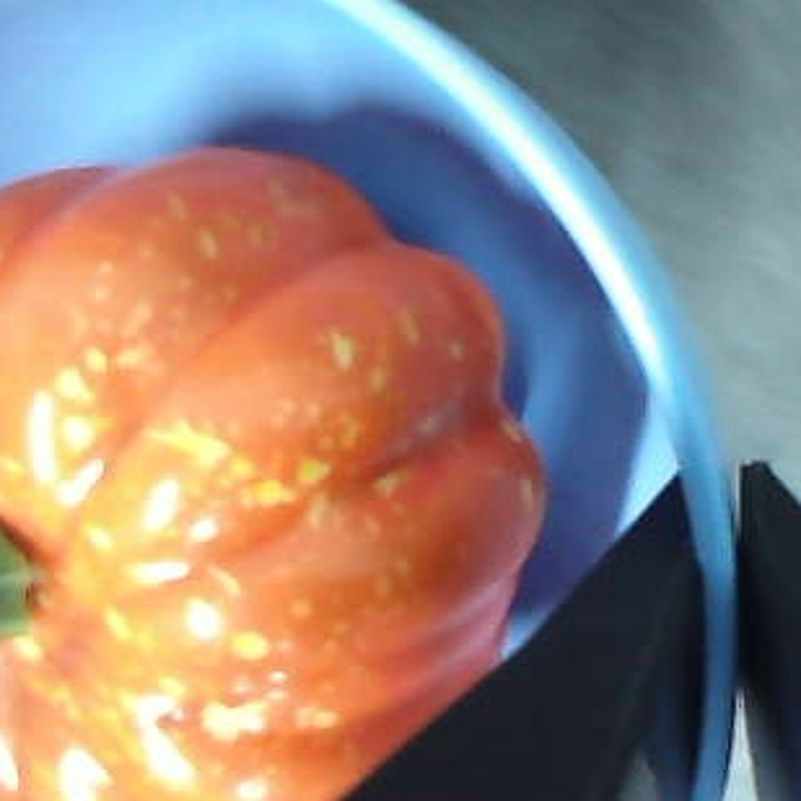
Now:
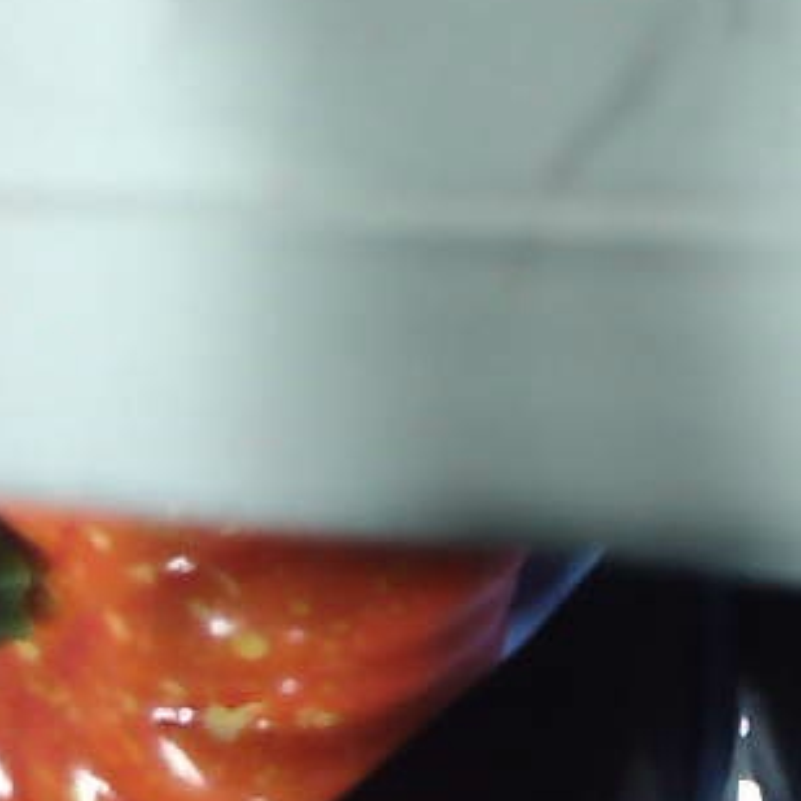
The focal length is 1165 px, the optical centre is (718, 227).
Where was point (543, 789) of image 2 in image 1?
on the gripper
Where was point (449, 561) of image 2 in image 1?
moved
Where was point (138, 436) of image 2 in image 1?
out of view
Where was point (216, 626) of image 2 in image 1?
moved
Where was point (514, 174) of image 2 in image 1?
out of view
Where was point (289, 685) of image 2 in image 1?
moved
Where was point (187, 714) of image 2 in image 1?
moved
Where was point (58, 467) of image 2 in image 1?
out of view
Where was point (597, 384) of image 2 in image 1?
out of view
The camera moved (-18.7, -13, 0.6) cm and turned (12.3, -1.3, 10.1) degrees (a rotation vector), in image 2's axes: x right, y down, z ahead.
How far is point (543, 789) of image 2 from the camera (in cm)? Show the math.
Match in image 1: it moves with the camera, so can't triangulate
Depth by eye: about 6.9 cm
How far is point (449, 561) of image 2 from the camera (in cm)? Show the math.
Match in image 1: it moved, so can't triangulate
Depth by eye: about 10.9 cm
